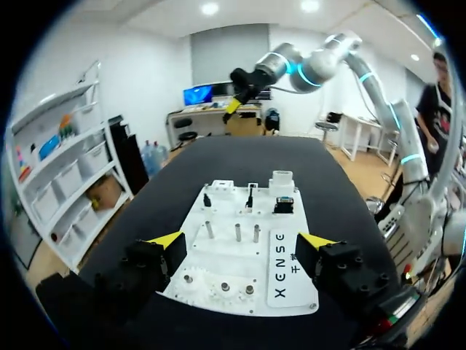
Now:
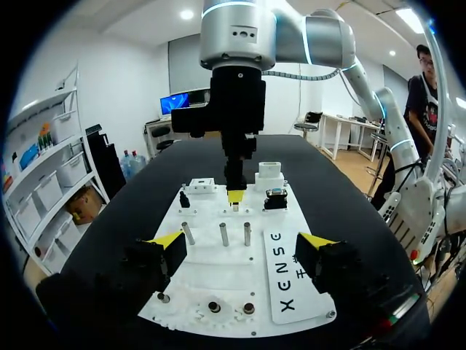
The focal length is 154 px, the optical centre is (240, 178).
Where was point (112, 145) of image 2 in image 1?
[133, 136]
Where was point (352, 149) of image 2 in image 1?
[371, 152]
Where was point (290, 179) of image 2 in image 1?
[301, 186]
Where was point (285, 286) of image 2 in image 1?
[280, 277]
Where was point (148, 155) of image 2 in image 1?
[170, 145]
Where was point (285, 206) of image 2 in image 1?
[291, 212]
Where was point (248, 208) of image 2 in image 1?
[260, 211]
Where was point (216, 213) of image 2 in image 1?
[233, 212]
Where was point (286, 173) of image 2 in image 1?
[297, 180]
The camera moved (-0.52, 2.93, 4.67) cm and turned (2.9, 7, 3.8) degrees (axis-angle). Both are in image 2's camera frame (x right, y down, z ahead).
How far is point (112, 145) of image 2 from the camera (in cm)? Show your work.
Same point in image 1: (133, 136)
Lens distortion: too large to triangulate
Depth by eye: about 123.4 cm
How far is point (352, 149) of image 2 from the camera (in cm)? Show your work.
Same point in image 1: (371, 152)
Lens distortion: too large to triangulate
Depth by eye: about 298.9 cm
